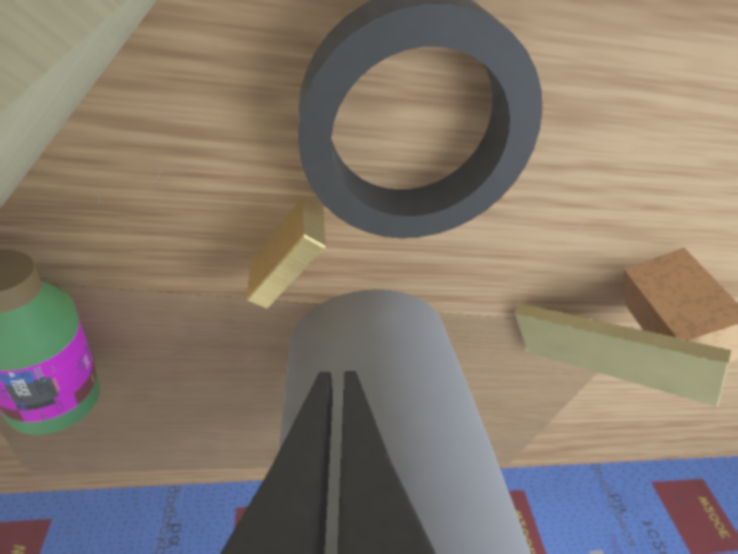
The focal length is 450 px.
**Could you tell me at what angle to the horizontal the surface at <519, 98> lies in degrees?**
0

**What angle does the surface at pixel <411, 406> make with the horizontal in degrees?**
87

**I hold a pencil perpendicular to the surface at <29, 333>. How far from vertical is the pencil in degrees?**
49

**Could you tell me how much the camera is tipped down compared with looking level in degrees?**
46

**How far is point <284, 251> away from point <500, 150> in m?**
0.11

